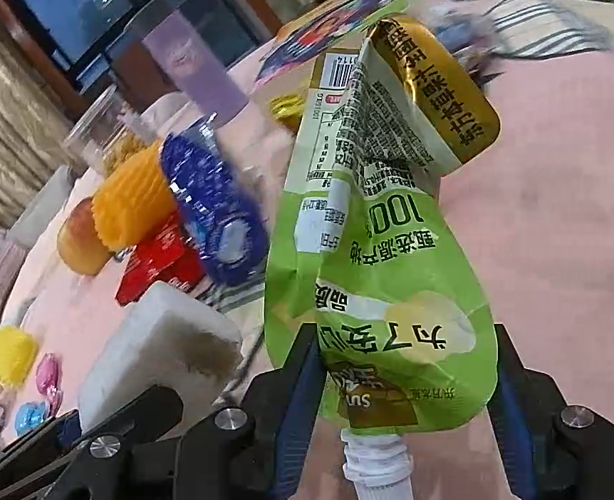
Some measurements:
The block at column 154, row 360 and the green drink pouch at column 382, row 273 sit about 112 millimeters from each other.
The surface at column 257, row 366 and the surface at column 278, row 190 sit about 156 millimeters from each other.
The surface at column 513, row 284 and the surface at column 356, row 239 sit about 88 millimeters from each other.
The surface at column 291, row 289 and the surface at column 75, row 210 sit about 477 millimeters from each other.
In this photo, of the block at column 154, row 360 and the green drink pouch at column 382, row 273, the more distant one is the block.
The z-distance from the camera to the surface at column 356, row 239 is 108 millimeters.
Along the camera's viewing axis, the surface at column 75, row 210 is 496 millimeters out.
